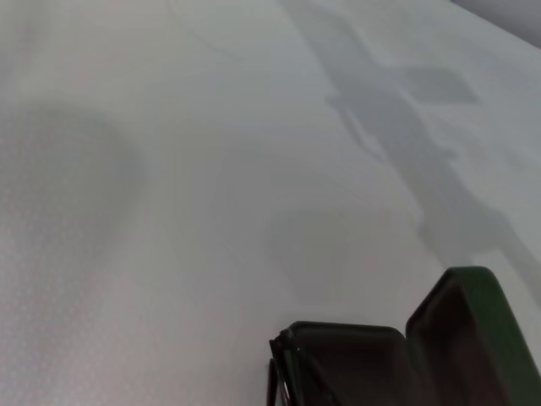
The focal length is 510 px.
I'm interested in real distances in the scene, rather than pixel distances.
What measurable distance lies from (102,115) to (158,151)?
3.7 cm

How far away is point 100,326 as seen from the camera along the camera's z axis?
8.63 inches

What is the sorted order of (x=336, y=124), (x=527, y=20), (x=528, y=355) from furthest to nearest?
(x=527, y=20)
(x=336, y=124)
(x=528, y=355)

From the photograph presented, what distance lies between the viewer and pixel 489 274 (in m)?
0.210

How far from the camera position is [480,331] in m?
0.198

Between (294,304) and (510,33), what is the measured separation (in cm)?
47.2

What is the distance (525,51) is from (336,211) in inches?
15.19

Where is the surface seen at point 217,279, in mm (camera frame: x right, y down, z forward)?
(-29, 37, 253)

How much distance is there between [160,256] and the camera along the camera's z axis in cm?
24.9

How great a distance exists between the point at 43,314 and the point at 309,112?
0.716 ft

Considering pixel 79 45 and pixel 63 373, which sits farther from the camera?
pixel 79 45

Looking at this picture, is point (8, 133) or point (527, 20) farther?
point (527, 20)

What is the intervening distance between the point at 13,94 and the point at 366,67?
0.264 metres

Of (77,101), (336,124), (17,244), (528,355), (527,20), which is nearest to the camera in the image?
(528,355)

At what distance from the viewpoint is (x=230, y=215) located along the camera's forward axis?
0.917 feet

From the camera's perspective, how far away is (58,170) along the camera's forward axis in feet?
0.839

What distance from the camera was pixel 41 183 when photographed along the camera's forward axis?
0.248m

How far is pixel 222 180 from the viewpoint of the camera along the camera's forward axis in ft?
0.957

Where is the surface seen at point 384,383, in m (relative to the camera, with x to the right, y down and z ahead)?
(0.050, 0.083, 0.240)

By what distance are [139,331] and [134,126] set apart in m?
0.122

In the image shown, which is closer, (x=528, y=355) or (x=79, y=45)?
(x=528, y=355)

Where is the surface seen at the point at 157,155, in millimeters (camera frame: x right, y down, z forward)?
(-66, -28, 285)

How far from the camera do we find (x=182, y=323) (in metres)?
0.234
